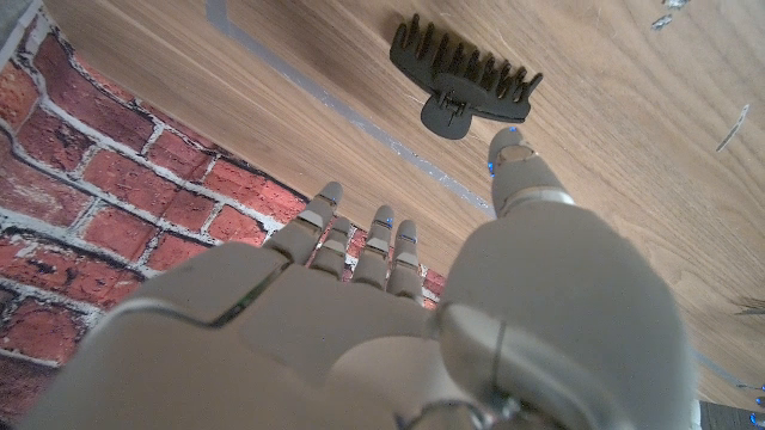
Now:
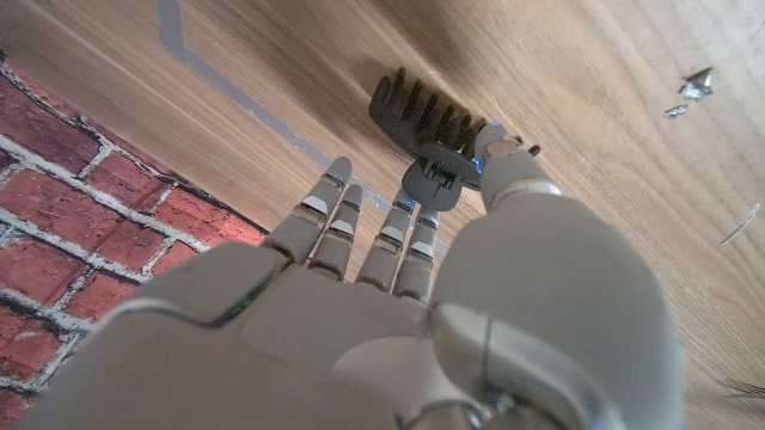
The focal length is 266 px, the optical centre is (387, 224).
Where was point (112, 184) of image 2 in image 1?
[167, 159]
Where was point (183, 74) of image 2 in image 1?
[226, 46]
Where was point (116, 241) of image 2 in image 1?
[177, 208]
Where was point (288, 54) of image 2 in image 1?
[317, 14]
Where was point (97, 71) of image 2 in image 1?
[152, 53]
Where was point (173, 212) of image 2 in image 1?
[219, 180]
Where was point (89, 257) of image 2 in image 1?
[158, 221]
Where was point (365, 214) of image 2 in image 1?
[388, 165]
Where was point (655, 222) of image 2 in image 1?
[654, 136]
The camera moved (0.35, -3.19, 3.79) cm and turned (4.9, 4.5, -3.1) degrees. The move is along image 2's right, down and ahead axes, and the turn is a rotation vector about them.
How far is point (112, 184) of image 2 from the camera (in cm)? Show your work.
Match in image 1: (167, 159)
Lens distortion: small
Corrected for the turn = (167, 159) rotated by (-4.9, -4.5, 3.1) degrees = (138, 166)
Disparity in x = 138 − 112 = 26 px
Pixels from centre = 138 − 387 = -249 px
Depth = (focal length × move right − pixels from centre × move ahead) / disparity = (266 × 0.35 − (-249) × 3.79) / 26 = (93.1 − (-943.71)) / 26 = 1036.81 / 26 = 39.9 cm
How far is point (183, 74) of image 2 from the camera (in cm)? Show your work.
Match in image 1: (226, 46)
Lens distortion: small, but non-square pixels can throw off triangulation
Estimated depth ≈ 24.1 cm
